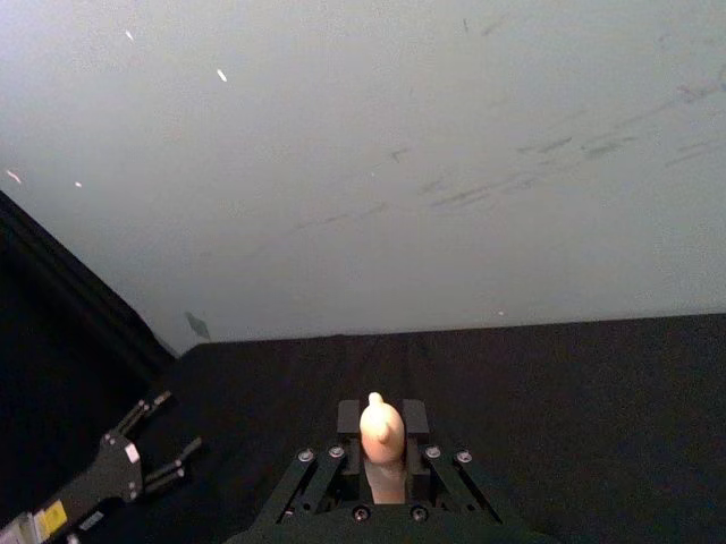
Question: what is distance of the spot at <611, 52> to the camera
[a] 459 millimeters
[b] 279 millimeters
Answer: [b] 279 millimeters

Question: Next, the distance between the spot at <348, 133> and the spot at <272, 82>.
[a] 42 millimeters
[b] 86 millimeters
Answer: [b] 86 millimeters

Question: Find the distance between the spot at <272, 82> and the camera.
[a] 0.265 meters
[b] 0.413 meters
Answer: [b] 0.413 meters

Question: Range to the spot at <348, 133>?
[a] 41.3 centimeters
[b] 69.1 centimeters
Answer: [a] 41.3 centimeters

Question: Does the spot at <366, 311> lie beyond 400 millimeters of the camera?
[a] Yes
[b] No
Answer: [a] Yes

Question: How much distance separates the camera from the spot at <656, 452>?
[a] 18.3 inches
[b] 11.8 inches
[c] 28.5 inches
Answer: [b] 11.8 inches

